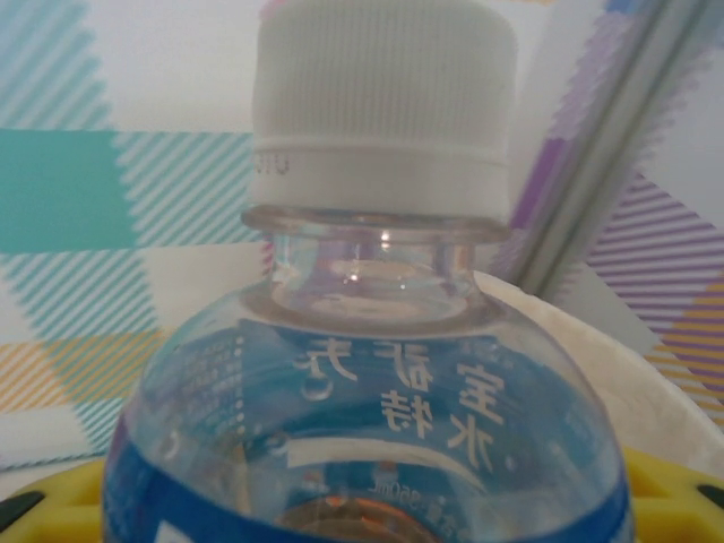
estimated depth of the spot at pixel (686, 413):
0.217 m
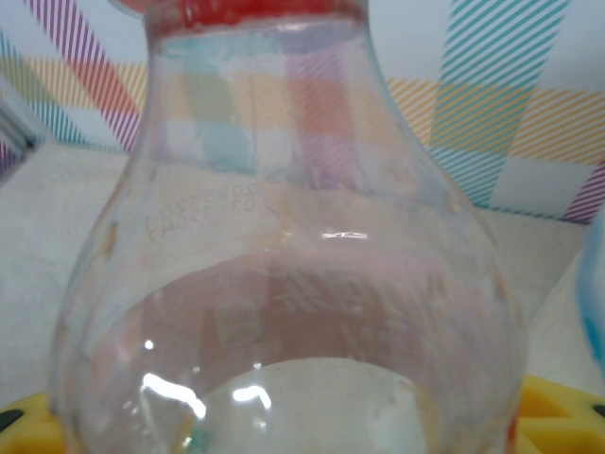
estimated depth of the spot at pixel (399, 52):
0.368 m
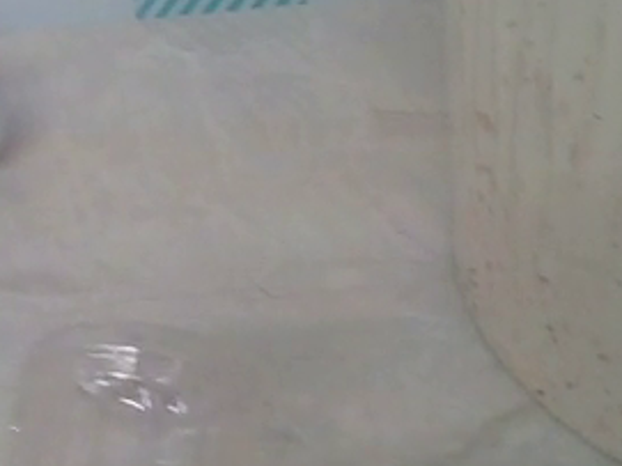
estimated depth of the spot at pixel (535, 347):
0.261 m
